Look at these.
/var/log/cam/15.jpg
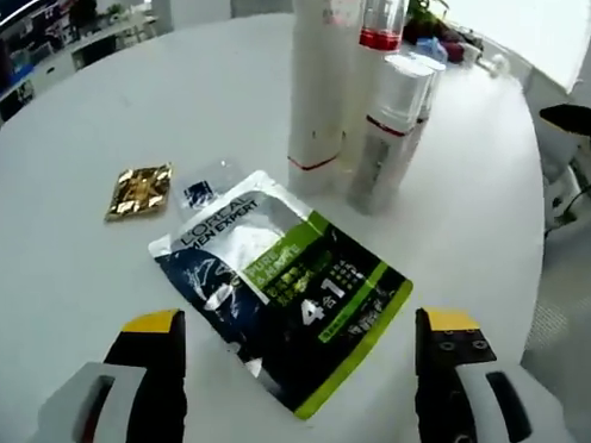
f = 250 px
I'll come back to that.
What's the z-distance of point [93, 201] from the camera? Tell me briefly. Roughly 7.5 inches.
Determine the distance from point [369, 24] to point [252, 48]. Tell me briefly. Approximately 17.9 inches.
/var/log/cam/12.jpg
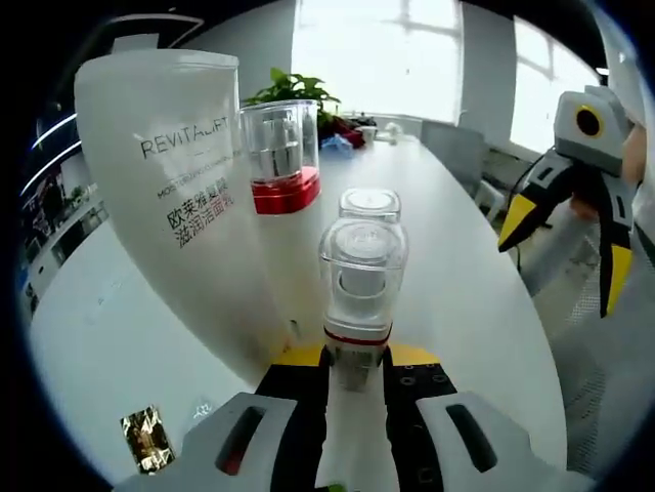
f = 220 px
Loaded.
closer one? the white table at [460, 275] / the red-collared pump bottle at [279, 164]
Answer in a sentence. The red-collared pump bottle is in front.
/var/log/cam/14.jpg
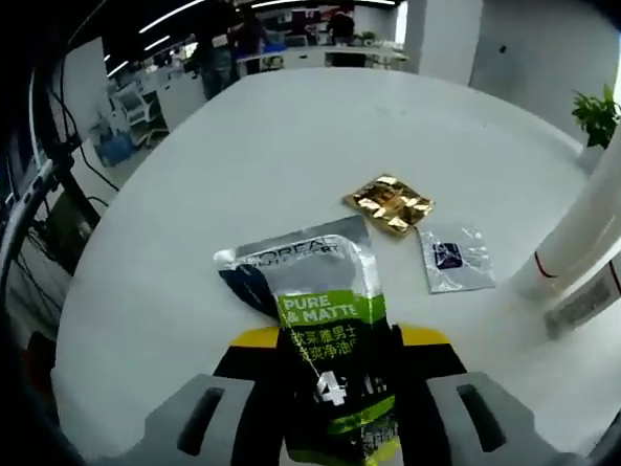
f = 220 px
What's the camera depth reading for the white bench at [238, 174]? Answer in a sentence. It's roughly 9.2 inches from the lens.
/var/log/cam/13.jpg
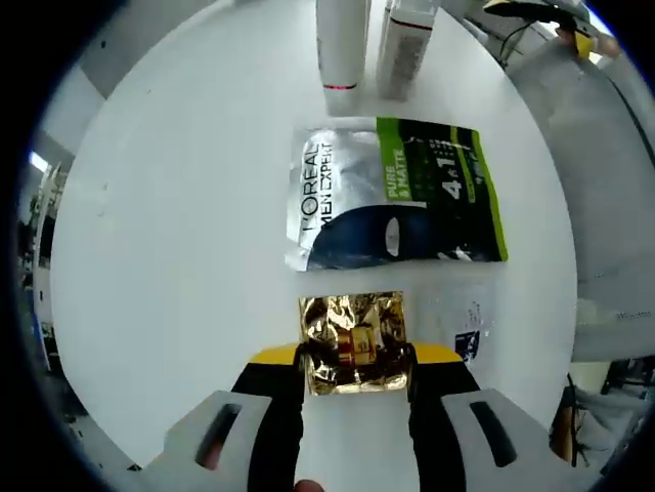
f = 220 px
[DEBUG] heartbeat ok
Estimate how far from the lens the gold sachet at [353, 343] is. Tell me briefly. Estimated at 4.6 inches.
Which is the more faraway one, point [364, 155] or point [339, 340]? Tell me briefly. Point [364, 155].
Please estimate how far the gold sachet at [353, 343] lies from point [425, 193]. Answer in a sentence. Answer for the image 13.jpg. That's roughly 4.2 inches.
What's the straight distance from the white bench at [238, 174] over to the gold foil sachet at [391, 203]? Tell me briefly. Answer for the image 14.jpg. Best guess: 6.5 inches.
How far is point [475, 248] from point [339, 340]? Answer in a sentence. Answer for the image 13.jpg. I'd say 4.3 inches.
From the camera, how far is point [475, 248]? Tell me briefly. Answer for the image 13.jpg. Approximately 5.2 inches.
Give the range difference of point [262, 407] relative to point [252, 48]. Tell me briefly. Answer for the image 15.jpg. Something like -13.9 inches.
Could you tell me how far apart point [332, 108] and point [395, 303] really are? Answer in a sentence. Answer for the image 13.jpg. I'd say 5.9 inches.
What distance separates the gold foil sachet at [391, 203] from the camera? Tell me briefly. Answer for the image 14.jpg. Maybe 7.3 inches.
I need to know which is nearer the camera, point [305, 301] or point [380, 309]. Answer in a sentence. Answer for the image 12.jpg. Point [380, 309] is closer.
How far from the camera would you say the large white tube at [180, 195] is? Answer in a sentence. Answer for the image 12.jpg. The depth is 1.4 inches.
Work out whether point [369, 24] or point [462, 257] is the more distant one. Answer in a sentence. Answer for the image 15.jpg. It would be point [462, 257].
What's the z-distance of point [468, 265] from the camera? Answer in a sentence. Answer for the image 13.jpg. That's 5.2 inches.
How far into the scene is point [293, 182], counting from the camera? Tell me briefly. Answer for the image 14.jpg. About 8.5 inches from the camera.
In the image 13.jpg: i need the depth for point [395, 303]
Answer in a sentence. The camera is 4.9 inches from point [395, 303].
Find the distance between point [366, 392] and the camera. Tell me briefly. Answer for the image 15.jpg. Looks like 4.9 inches.
